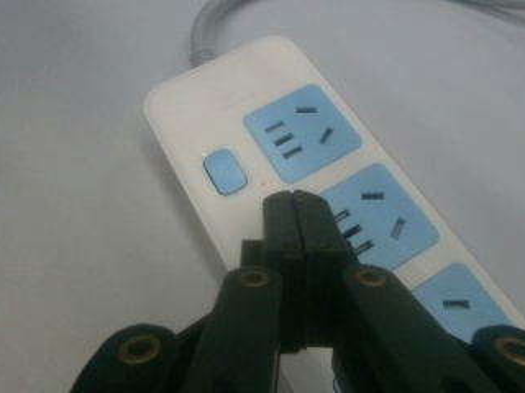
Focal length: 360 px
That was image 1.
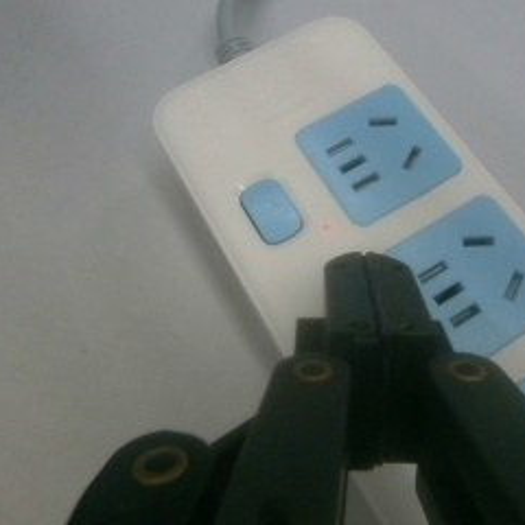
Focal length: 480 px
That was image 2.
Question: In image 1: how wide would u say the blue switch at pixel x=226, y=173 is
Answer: For the blue switch at pixel x=226, y=173, the width is 1.1 centimetres.

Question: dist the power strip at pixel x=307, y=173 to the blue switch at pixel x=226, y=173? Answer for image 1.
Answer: Measured in 3D, the distance from the power strip at pixel x=307, y=173 to the blue switch at pixel x=226, y=173 is 2.9 centimetres.

